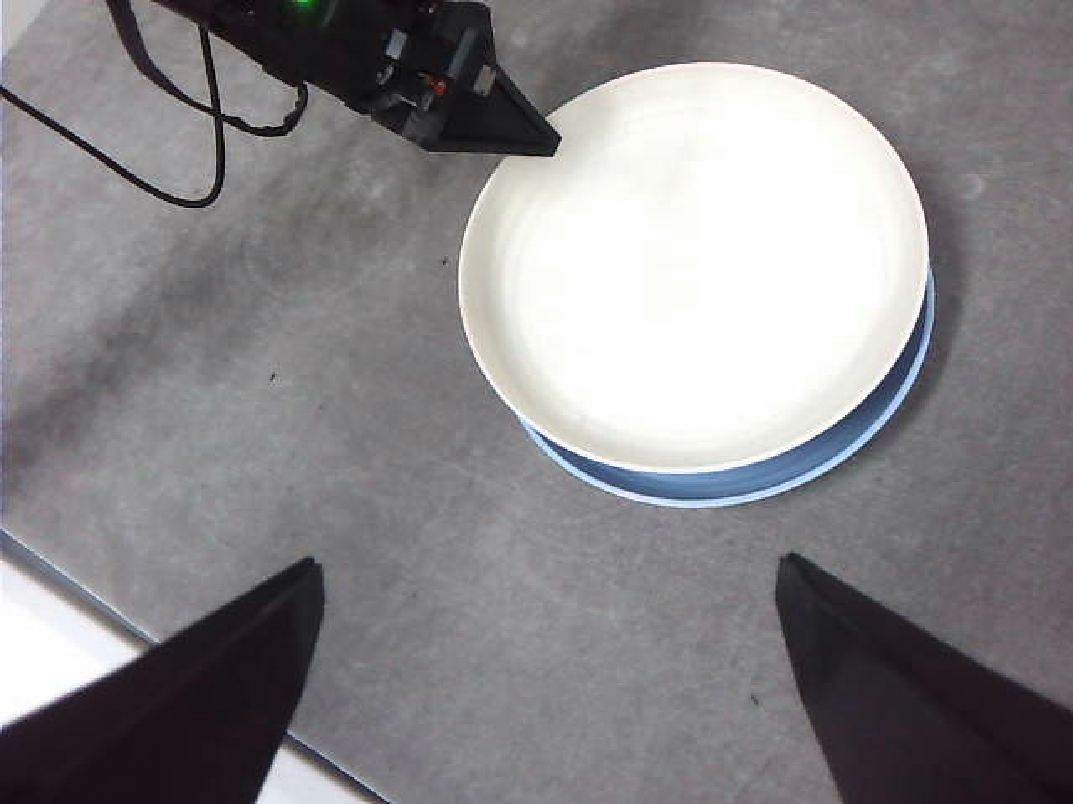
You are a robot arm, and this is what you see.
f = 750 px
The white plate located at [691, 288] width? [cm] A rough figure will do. Approx. 21cm.
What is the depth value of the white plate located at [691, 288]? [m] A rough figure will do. Approx. 0.37m.
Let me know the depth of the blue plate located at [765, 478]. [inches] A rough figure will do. Approx. 13in.
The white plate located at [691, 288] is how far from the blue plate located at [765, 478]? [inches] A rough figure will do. Approx. 4in.
